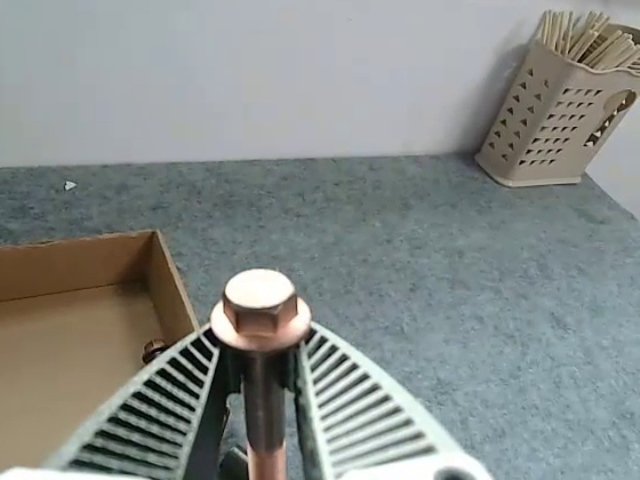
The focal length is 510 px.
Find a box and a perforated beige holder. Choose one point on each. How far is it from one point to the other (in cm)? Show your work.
Box: pixel (31, 332), depth ≈ 35.0 cm
Perforated beige holder: pixel (565, 106), depth ≈ 57.6 cm
Gap across the image ≈ 53.0 cm
Depth gap = 57.6 - 35.0 = 22.6 cm
Straight-line distance = √(gap across the image² + depth gap²) = √(53.0² + 22.6²) = 57.6 cm
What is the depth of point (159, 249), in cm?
36.9
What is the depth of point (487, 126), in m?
0.666
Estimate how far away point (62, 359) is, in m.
0.340
